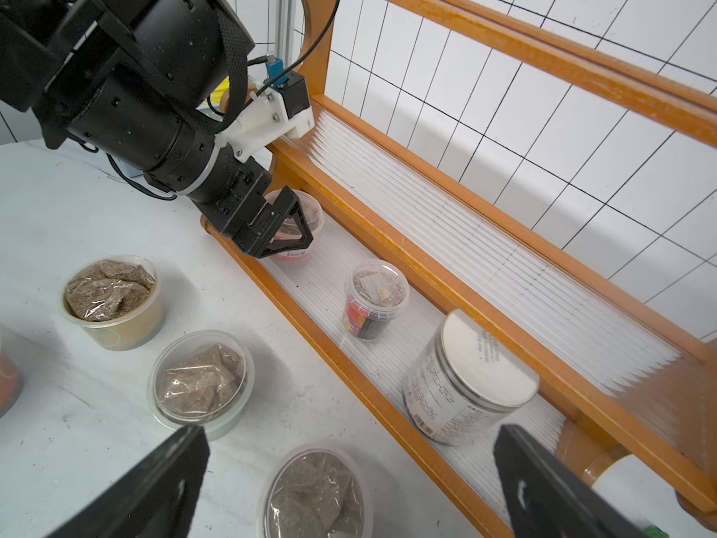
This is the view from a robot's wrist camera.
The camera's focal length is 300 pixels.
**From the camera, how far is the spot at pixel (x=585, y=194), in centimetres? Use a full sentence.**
The picture puts the spot at pixel (x=585, y=194) at a depth of 47.6 cm.

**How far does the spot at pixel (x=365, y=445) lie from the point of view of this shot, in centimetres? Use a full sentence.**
Looking through the camera, the spot at pixel (x=365, y=445) is about 29.5 cm away.

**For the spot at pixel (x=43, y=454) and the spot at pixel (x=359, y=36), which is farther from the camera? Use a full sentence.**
Given the spot at pixel (x=43, y=454) and the spot at pixel (x=359, y=36), the farther one from the lens is the spot at pixel (x=359, y=36).

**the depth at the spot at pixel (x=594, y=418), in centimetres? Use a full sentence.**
The range from the camera to the spot at pixel (x=594, y=418) is 18.9 cm.

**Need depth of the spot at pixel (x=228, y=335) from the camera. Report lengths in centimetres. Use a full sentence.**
In camera coordinates, the spot at pixel (x=228, y=335) has a depth of 26.9 cm.

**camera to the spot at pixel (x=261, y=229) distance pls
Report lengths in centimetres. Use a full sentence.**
From the viewpoint of this photo, the spot at pixel (x=261, y=229) is 27.6 cm away.

